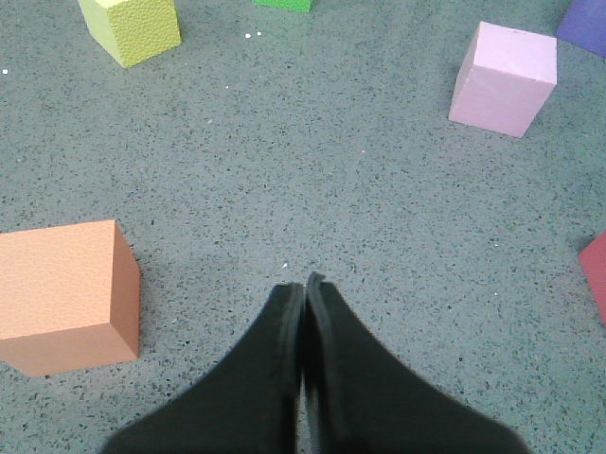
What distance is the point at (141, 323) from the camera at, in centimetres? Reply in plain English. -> The depth of the point at (141, 323) is 28.7 centimetres.
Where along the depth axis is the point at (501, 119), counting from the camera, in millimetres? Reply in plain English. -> The camera is separated from the point at (501, 119) by 387 millimetres.
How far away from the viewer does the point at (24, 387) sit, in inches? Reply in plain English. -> The distance between the lens and the point at (24, 387) is 10.4 inches.
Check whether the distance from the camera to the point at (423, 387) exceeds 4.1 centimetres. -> Yes
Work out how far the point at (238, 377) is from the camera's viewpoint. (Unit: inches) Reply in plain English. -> The distance from the camera to the point at (238, 377) is 2.9 inches.
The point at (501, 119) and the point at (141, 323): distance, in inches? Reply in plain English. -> The point at (501, 119) and the point at (141, 323) sit about 12.5 inches from each other.
